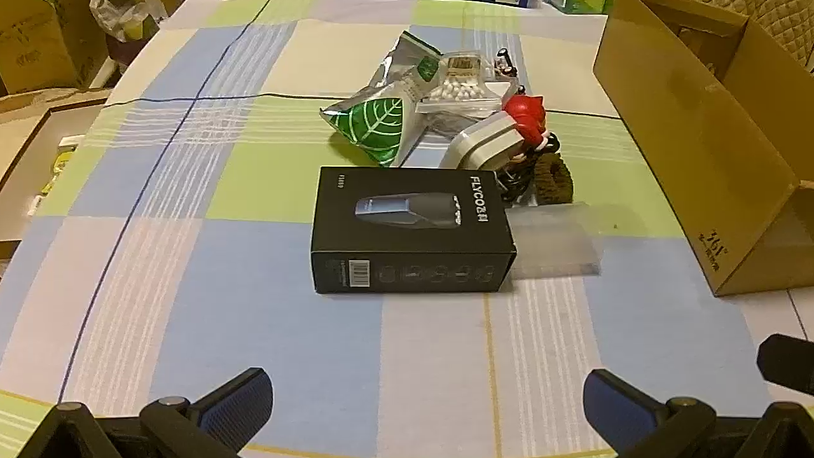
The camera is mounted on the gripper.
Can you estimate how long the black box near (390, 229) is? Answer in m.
0.125
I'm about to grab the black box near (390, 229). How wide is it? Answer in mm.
84
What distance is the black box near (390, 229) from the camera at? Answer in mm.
296
